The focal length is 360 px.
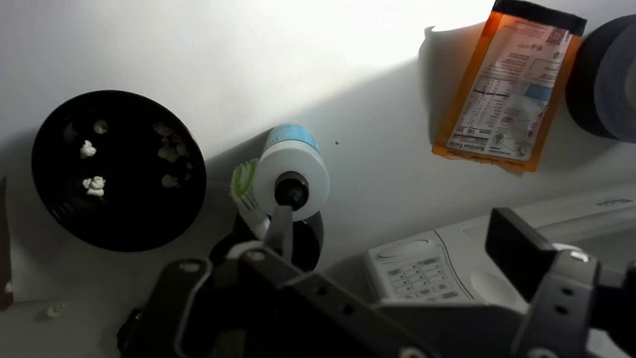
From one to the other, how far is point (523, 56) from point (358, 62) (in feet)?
0.61

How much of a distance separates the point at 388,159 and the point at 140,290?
1.221ft

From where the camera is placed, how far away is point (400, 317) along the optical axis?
91mm

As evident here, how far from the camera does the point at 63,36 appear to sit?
406 millimetres

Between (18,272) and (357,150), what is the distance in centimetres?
46.1

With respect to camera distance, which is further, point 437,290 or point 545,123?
point 545,123

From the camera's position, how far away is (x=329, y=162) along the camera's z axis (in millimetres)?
471

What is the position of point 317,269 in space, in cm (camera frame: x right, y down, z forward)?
(-0.4, 12.4, 50.8)

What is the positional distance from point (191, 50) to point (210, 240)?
0.24 meters

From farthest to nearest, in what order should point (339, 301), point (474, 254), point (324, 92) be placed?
point (324, 92)
point (474, 254)
point (339, 301)

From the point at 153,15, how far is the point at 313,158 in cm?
27.3

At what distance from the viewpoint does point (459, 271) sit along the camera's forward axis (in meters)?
0.39

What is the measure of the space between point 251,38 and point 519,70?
31.4cm

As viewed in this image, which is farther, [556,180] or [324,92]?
[556,180]

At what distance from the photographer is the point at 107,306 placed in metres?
0.49

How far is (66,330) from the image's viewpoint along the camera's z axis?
49.3cm

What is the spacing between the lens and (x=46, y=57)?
411mm

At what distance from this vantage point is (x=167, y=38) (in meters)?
0.41

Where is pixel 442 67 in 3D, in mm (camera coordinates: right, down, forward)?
(150, -139, 451)

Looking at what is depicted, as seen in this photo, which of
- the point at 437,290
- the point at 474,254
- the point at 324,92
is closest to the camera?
the point at 437,290

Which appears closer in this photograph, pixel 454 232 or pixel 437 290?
pixel 437 290

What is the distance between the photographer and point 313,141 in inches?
15.49

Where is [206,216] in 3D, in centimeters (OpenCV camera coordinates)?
(-14.8, 4.6, 47.2)
